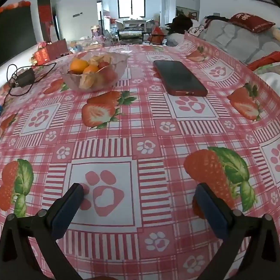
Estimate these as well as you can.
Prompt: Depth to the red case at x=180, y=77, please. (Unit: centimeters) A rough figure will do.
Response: 21 cm

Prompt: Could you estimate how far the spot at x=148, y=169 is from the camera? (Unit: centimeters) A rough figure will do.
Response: 12 cm

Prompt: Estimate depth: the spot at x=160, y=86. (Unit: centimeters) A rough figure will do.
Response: 21 cm

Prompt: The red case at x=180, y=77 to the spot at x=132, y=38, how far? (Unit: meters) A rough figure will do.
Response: 0.68 m

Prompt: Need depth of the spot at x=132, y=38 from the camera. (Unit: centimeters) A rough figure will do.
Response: 64 cm

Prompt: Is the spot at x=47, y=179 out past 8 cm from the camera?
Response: Yep

